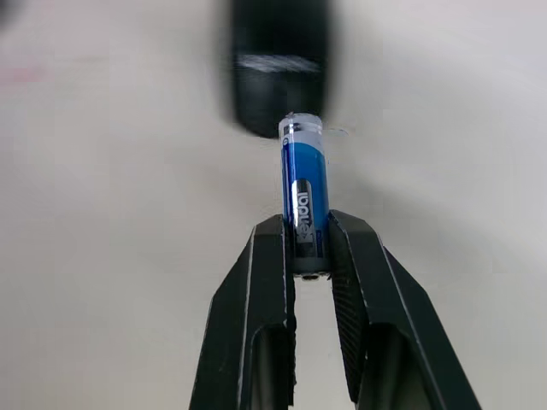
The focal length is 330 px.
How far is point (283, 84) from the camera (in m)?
0.140
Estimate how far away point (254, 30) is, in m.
0.138
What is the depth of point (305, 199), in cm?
9.2
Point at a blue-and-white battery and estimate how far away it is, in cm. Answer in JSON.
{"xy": [301, 130], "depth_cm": 10.2}
